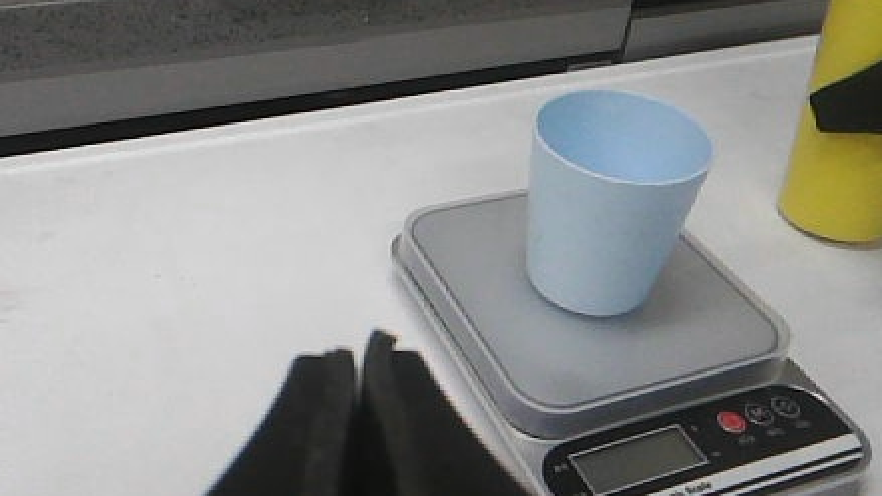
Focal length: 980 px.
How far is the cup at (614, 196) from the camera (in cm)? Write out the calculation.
Physical span ~ 10.1 cm
Endpoints: (597, 316), (630, 96)
Apparent span = sqrt((630 - 597)**2 + (316 - 96)**2) = 222 px
Distance from the camera = focal length * physical span / apparent span = 980 * 10.1 / 222 = 44.6 cm
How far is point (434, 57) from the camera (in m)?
0.678
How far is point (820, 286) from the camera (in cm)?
53.7
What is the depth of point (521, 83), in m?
0.707
